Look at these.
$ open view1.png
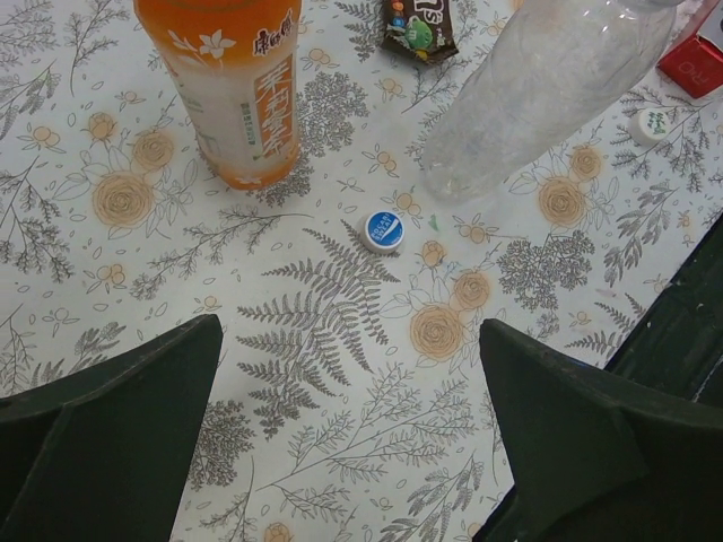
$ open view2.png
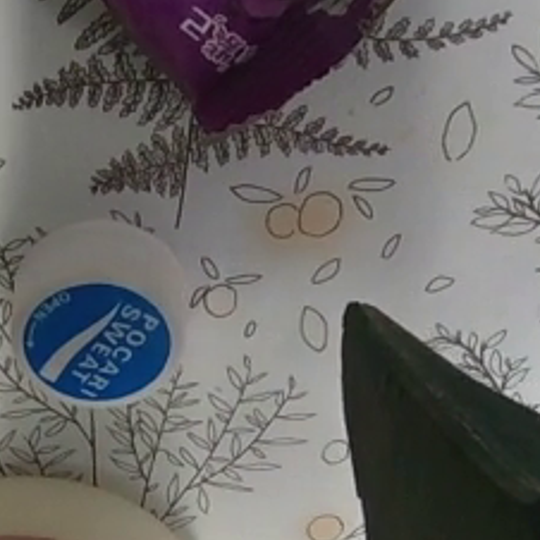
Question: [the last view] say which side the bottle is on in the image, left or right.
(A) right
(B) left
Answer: (B)

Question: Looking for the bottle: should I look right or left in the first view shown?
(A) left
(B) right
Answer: (B)

